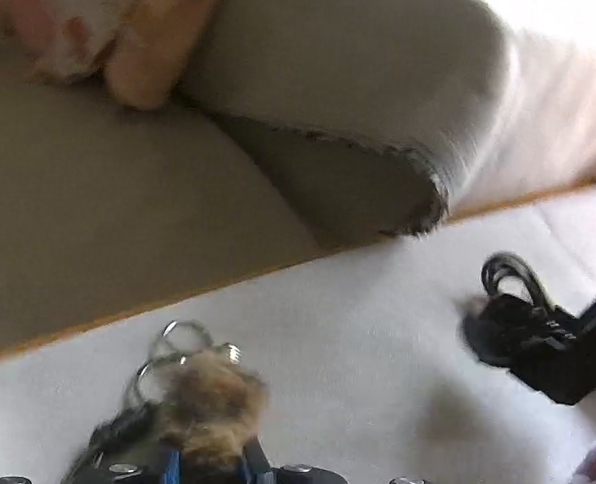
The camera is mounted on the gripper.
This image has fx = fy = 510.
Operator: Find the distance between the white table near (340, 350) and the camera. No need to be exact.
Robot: 0.20m
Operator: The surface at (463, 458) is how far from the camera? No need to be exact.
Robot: 0.17m
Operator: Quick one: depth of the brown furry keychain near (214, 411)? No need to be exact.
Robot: 0.13m
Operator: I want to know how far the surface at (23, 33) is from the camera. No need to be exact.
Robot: 0.53m
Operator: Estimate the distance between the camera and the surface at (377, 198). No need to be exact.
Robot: 0.28m
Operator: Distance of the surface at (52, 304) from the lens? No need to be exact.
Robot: 0.27m
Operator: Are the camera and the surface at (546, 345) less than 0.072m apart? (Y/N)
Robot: N
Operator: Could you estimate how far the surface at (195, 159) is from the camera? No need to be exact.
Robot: 0.41m
